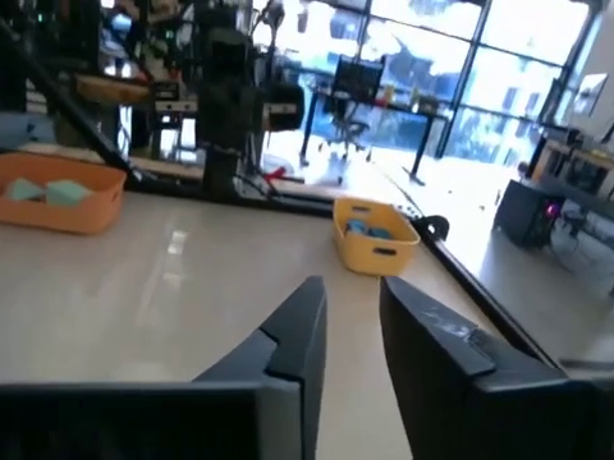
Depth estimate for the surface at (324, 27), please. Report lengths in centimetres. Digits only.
404
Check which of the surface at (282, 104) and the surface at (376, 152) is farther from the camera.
surface at (376, 152)
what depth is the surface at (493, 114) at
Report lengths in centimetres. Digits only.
436
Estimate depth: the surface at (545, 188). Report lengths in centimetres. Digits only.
339
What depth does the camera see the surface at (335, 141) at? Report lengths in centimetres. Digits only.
434
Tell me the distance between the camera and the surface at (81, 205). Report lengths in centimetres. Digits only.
50
